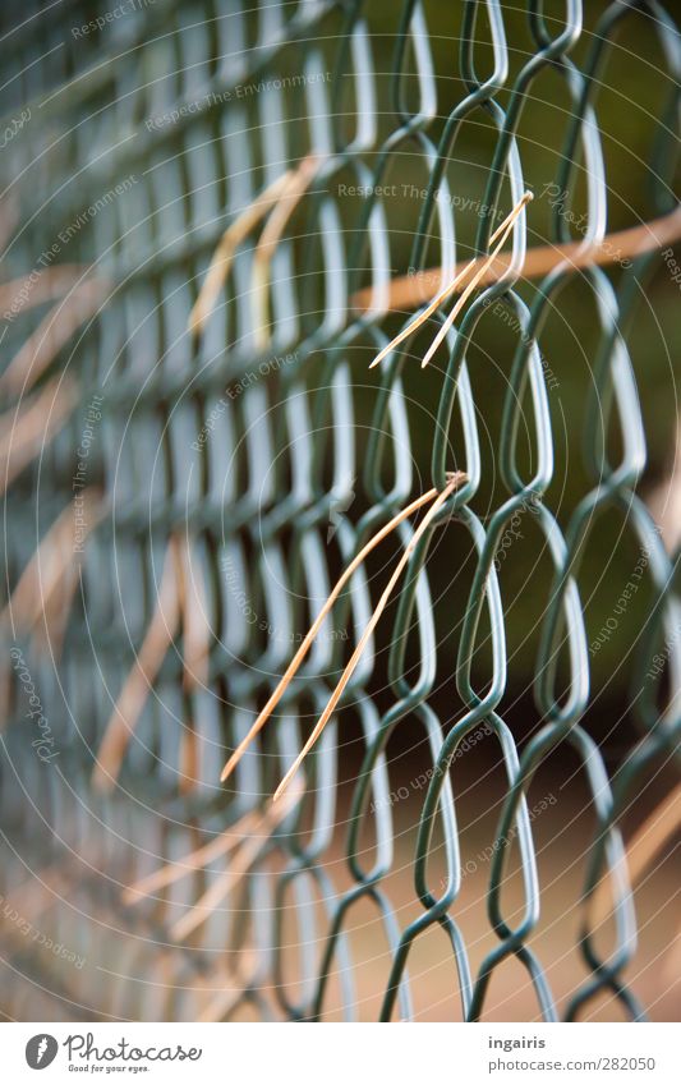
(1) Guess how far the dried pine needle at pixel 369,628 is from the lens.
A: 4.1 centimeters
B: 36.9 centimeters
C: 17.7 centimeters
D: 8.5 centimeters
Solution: B: 36.9 centimeters
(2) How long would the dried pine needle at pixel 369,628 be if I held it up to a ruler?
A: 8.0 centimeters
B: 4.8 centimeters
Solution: A: 8.0 centimeters
